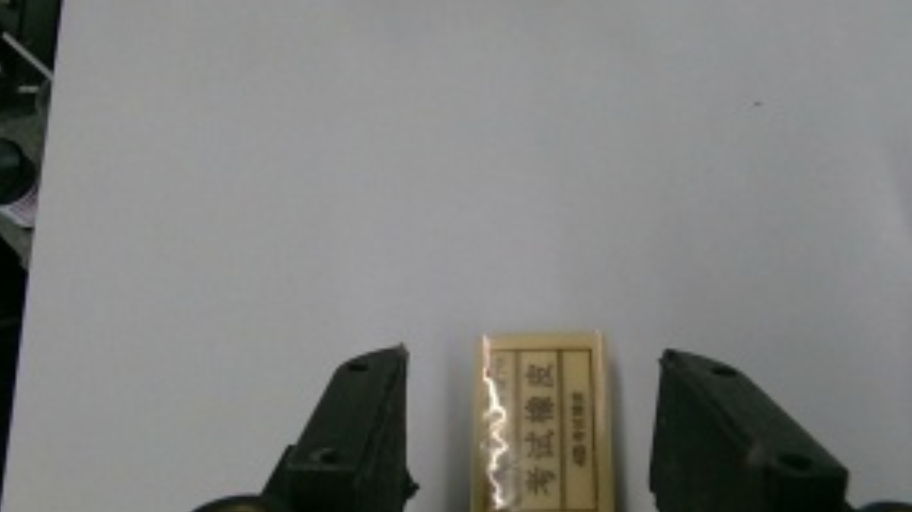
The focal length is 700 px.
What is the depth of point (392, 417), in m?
0.087
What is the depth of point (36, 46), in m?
1.160
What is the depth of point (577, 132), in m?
0.147
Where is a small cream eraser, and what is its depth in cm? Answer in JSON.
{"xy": [542, 478], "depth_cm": 11.1}
